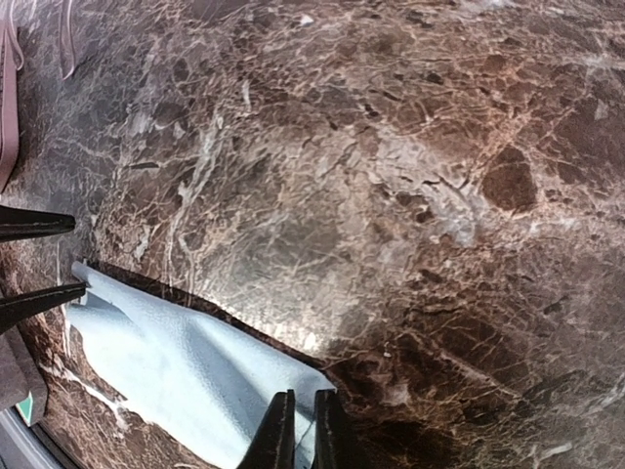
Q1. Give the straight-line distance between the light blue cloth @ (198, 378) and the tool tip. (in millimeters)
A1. 42 millimeters in a straight line.

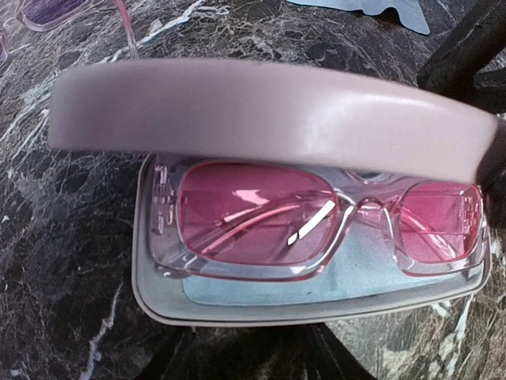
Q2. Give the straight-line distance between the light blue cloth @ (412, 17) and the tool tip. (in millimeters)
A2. 242 millimeters in a straight line.

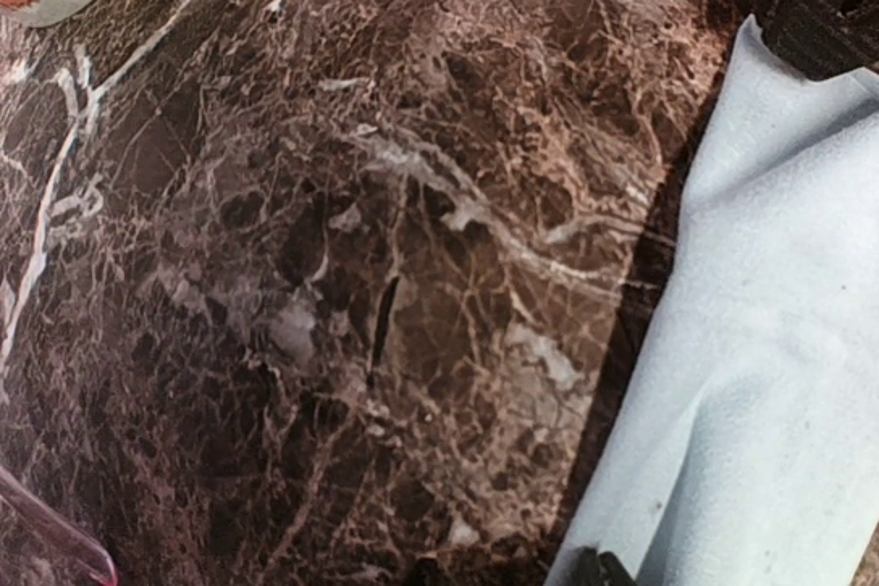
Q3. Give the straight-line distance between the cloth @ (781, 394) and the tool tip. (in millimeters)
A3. 60 millimeters in a straight line.

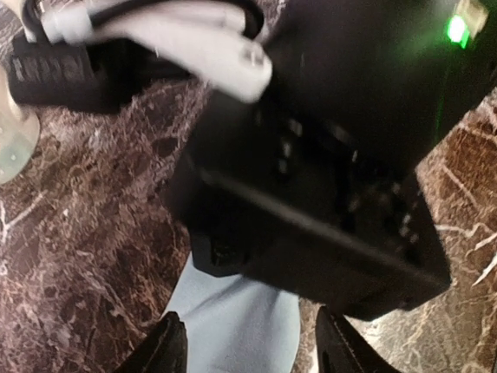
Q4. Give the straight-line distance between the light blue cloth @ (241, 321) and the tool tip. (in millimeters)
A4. 49 millimeters in a straight line.

